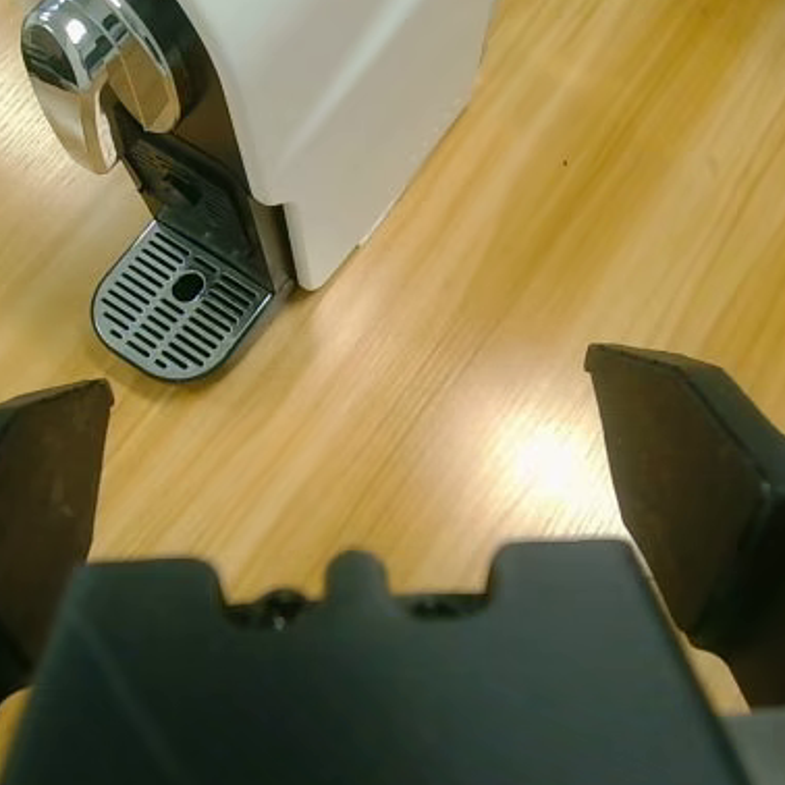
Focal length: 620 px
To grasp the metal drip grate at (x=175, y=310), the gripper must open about 8.2 cm.
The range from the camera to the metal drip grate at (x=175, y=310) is 33.7 cm.
